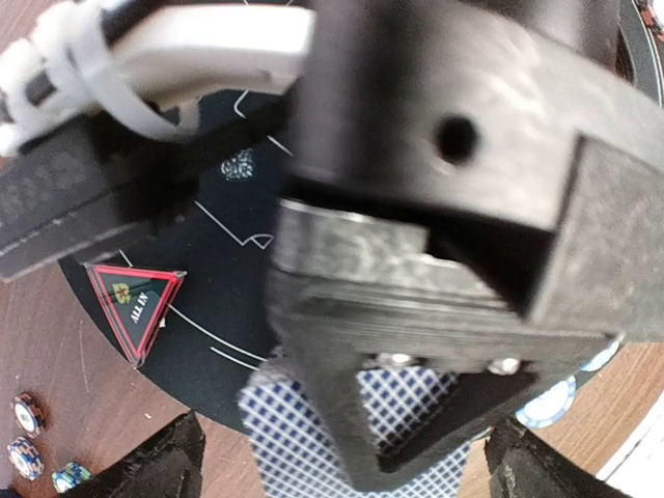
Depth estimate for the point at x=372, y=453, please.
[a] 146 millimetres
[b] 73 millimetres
[b] 73 millimetres
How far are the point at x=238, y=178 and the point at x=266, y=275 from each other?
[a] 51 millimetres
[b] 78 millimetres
[a] 51 millimetres
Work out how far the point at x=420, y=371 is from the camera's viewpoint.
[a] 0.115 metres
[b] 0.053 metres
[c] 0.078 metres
[c] 0.078 metres
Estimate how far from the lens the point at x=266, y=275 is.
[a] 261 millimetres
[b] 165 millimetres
[b] 165 millimetres
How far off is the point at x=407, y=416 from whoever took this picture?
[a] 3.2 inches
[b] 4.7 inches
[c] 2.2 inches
[a] 3.2 inches
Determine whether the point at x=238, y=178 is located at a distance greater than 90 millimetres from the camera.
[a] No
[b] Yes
[b] Yes
